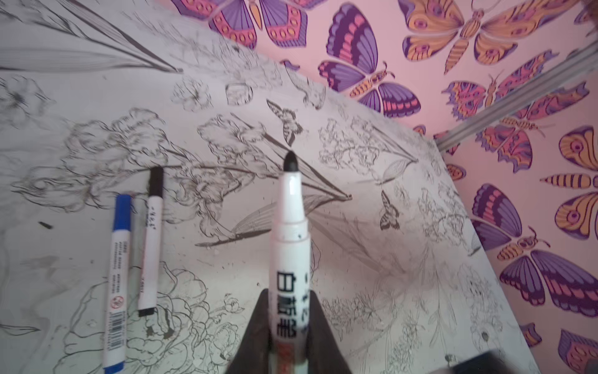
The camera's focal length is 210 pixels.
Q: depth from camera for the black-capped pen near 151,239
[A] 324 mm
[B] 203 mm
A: B
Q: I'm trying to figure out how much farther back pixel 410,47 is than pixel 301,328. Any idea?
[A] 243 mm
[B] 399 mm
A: B
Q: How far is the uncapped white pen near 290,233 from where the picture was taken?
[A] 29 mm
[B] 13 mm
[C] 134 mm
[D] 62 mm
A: D
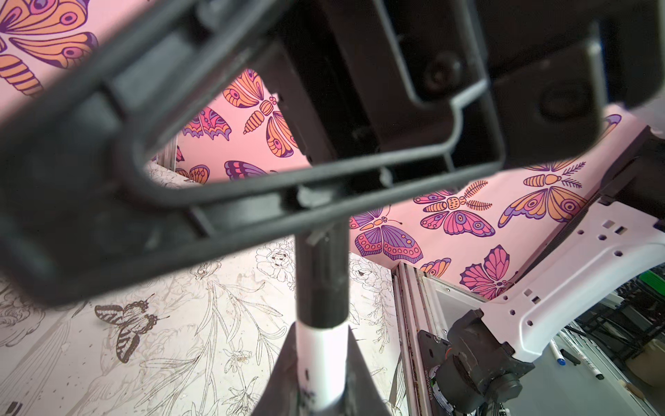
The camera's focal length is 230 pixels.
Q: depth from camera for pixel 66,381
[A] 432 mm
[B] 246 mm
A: B
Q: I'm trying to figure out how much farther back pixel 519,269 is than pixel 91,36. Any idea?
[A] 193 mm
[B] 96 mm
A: A
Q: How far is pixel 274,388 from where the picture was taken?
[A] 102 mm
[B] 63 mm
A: B
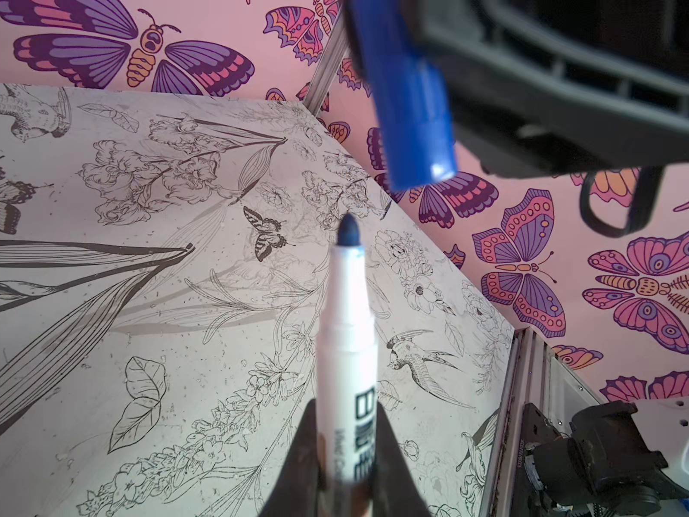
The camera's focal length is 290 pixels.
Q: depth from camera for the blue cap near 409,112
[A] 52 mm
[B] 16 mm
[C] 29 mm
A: A
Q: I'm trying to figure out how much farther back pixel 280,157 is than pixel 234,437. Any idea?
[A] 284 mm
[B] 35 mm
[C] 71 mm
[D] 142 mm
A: A
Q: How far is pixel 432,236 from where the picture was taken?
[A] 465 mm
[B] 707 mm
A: B
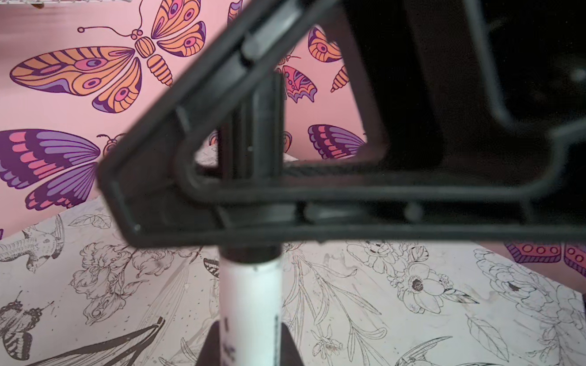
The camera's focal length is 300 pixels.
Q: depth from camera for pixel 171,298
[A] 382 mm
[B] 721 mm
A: A
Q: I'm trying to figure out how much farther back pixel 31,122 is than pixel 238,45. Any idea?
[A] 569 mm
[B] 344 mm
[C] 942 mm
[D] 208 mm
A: B
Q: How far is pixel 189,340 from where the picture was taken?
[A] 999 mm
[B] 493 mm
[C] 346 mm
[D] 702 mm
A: C
